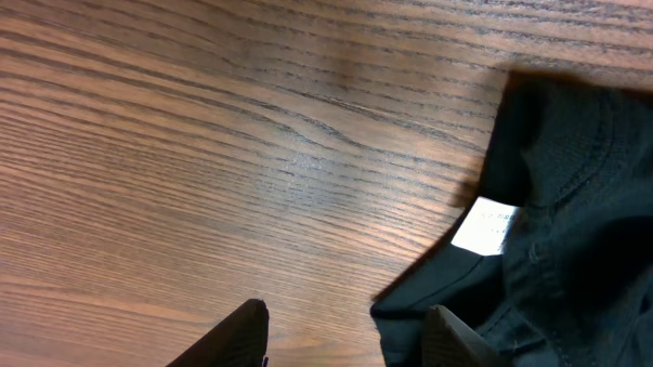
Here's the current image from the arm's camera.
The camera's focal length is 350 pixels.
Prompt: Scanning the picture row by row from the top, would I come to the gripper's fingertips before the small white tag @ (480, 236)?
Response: No.

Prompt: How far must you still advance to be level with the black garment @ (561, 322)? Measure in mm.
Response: I'd say 42 mm.

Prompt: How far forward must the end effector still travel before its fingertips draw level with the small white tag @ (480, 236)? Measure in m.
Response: I'd say 0.052 m.

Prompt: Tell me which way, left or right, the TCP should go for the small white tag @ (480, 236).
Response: Right, judging by the image.

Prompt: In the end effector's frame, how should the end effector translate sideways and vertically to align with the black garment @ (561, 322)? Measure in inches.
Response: It's 3.7 in right and 1.8 in down.

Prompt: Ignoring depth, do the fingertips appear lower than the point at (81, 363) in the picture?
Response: No.

